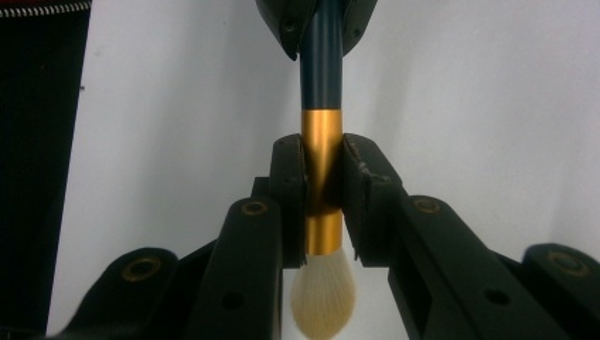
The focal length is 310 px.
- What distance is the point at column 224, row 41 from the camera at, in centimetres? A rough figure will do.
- About 16 centimeters.
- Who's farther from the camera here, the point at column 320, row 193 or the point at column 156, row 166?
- The point at column 156, row 166, it's more distant.
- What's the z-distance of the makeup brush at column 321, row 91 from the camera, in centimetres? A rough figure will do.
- I'd say 9 centimeters.
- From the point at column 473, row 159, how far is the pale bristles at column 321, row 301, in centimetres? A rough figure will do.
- The distance is about 12 centimeters.
